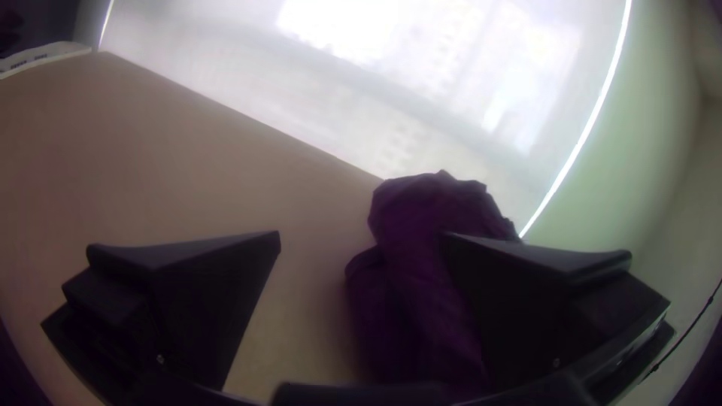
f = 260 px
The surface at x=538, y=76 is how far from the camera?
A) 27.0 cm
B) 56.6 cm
B) 56.6 cm
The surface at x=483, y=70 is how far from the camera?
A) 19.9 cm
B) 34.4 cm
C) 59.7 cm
C) 59.7 cm
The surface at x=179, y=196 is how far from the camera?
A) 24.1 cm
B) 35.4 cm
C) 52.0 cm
A) 24.1 cm
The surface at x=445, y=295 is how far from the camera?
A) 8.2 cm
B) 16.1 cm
B) 16.1 cm
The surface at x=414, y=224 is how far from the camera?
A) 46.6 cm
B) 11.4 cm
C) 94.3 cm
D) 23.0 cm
D) 23.0 cm
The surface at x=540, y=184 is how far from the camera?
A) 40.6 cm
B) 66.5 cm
B) 66.5 cm
